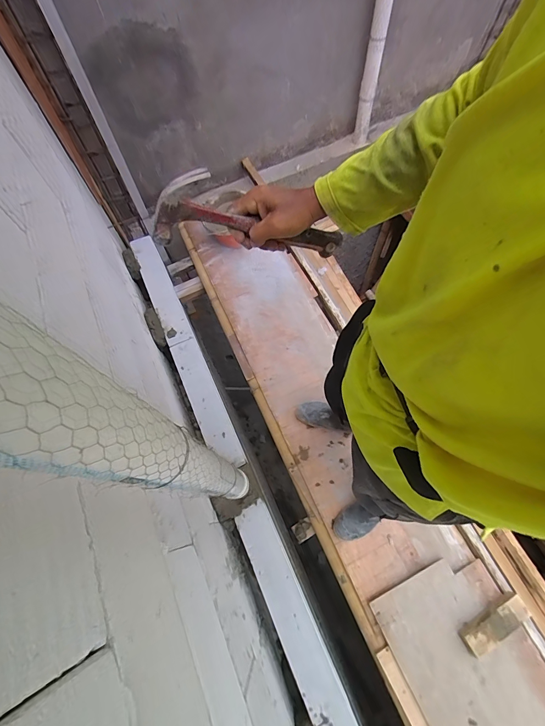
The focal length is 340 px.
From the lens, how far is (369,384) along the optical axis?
1.279 ft

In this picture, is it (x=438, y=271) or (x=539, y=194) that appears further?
(x=438, y=271)

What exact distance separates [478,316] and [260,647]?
1051mm

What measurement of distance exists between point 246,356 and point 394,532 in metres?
0.83

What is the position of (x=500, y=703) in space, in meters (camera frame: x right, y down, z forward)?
(0.664, 0.994, 0.977)

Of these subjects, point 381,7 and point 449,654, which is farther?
point 381,7

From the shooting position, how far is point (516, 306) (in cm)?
16.4

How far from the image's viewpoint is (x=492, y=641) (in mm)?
978

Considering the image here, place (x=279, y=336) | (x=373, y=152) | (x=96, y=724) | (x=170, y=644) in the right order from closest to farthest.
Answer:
1. (x=96, y=724)
2. (x=373, y=152)
3. (x=170, y=644)
4. (x=279, y=336)

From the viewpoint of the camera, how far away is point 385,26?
1.51 meters

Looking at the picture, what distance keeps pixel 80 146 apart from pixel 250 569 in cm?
170.2

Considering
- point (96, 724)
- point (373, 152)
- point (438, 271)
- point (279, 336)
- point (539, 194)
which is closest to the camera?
point (539, 194)

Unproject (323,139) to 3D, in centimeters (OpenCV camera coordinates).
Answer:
(29.6, -128.6, 193.1)

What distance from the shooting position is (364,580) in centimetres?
108.9

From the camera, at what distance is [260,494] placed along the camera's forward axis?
1.09 meters

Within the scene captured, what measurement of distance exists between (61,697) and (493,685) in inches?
51.17

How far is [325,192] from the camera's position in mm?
429

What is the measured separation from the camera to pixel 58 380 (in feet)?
0.55

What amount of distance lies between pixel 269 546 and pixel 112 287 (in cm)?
98.2

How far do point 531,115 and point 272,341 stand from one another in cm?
127.3

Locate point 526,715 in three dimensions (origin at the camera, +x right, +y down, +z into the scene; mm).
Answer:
(735, 1021, 970)

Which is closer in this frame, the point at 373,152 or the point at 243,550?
the point at 373,152

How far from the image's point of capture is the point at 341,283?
1492mm
